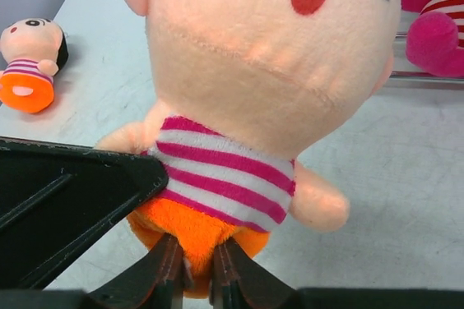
> Does the stuffed toy at column 31, row 45 measure less than 20 cm from side to side?
yes
> How long is it, the stuffed toy at column 31, row 45? Round it.
16 cm
